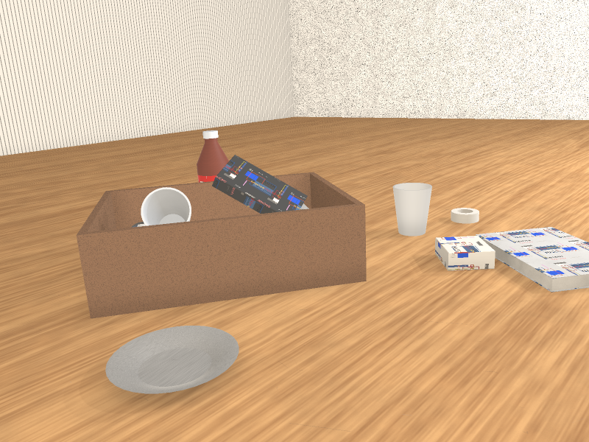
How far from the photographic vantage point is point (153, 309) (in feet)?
2.39

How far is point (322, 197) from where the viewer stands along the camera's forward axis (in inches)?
37.38

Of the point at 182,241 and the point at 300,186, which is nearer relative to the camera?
the point at 182,241

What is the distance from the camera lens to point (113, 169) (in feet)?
6.56

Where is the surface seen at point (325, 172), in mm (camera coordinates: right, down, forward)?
(103, -158, 1699)

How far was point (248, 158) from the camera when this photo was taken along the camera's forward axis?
6.875 ft

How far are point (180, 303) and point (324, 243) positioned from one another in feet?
0.73

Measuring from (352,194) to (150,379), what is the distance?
0.91 metres

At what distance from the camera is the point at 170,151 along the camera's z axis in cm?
246.1

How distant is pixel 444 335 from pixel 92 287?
1.516 feet

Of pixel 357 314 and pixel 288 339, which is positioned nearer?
pixel 288 339

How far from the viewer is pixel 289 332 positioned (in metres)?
0.64

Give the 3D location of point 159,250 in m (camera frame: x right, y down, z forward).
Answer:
(-0.185, 0.040, 0.708)

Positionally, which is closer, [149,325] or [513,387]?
[513,387]

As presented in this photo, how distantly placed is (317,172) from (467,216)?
72.6 cm

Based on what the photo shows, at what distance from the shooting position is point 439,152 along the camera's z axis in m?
2.00

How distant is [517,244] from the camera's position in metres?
0.85
